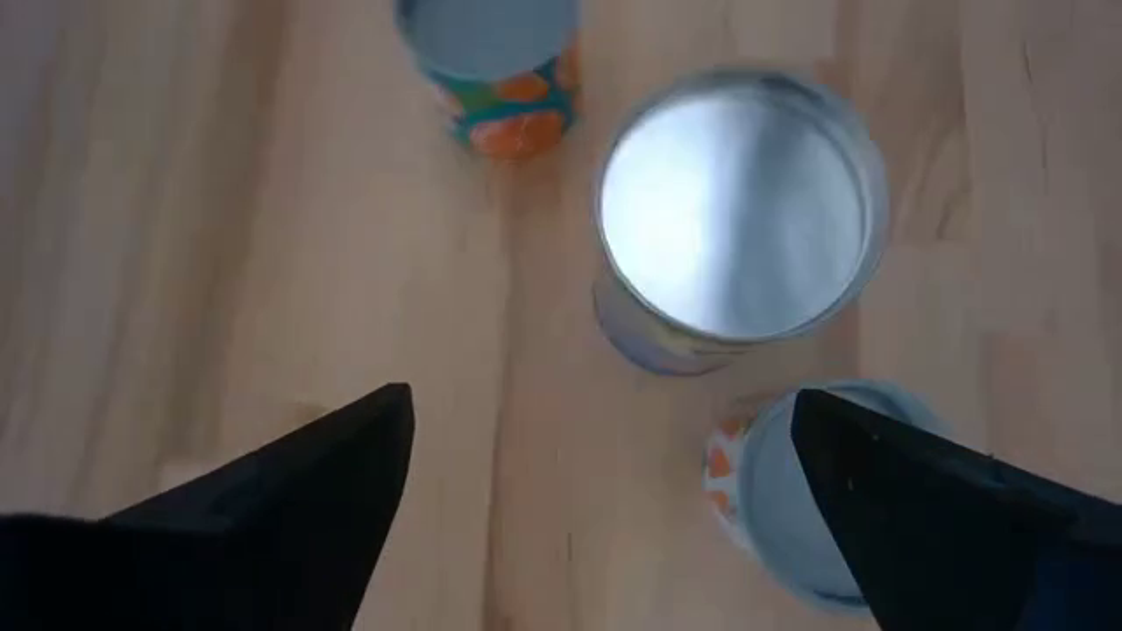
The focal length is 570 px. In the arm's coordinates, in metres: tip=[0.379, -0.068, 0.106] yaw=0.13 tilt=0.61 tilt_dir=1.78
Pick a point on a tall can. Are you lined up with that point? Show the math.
Tall can: pixel (737, 221)
Going straight down, the gripper lands at: (609, 445)
Offset right in the picture: about 0.028 m
Offset up in the picture: about 0.045 m
Picture right, in the arm's axes = (cos(yaw), sin(yaw)) = (cos(0.13), sin(0.13)) = (0.992, 0.130)
Picture up, in the arm's axes = (-sin(yaw), cos(yaw)) = (-0.130, 0.992)
Move = offset right * picture right + offset up * picture up = 0.028 * (0.992, 0.130) + 0.045 * (-0.130, 0.992) = (0.022, 0.048) m
Goal = tip + move = (0.379, -0.068) + (0.022, 0.048) = (0.401, -0.020) m
Length of the move = sqrt(0.022^2 + 0.048^2) = 0.053 m
Lined up (within 0.02 m)? 0.053 >= 0.02, so no
